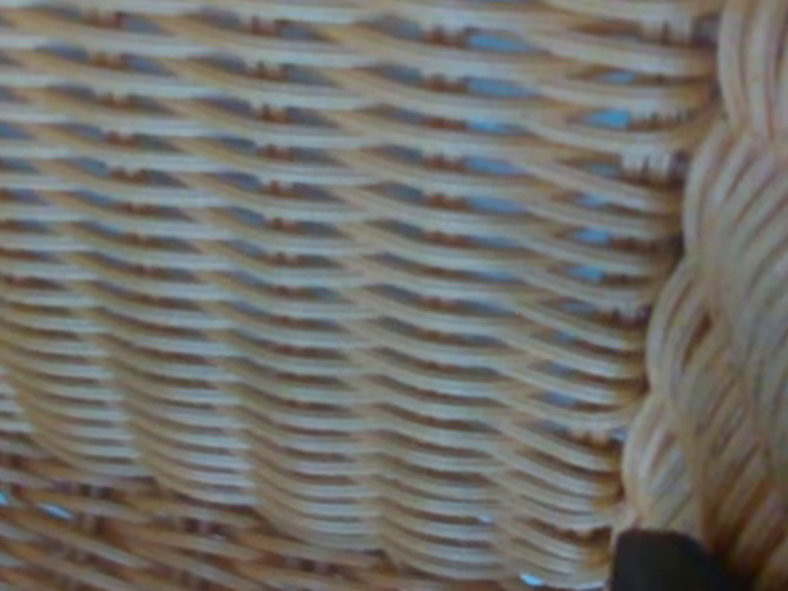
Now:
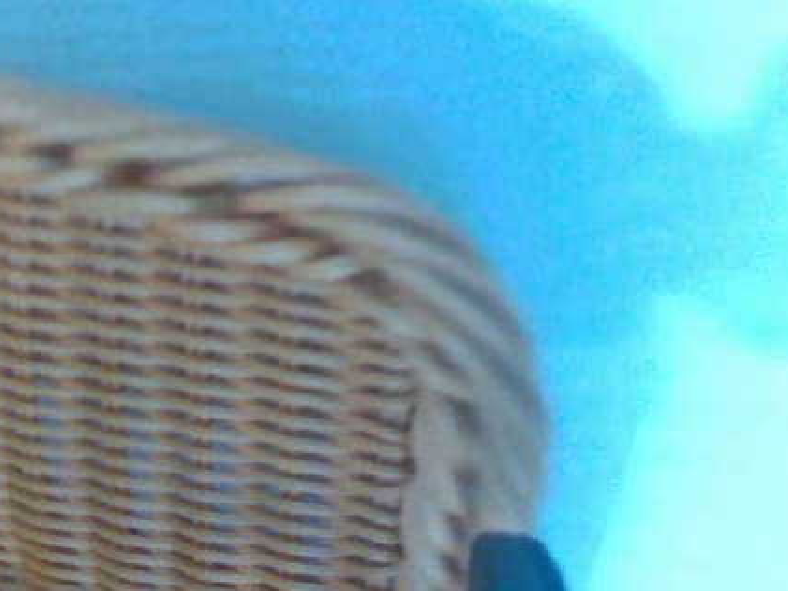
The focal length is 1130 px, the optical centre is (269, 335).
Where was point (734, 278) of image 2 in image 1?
out of view
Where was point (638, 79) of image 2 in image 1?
out of view
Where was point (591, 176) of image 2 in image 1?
out of view
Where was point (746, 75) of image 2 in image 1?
out of view
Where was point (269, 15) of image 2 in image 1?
out of view
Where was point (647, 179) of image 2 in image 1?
out of view
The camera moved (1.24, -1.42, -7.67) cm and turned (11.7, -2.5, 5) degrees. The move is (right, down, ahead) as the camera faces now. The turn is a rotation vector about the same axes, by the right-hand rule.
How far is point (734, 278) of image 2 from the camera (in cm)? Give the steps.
In image 1: out of view, so can't triangulate
Depth ~ 21.0 cm
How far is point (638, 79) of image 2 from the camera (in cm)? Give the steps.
In image 1: out of view, so can't triangulate
Depth ~ 20.3 cm
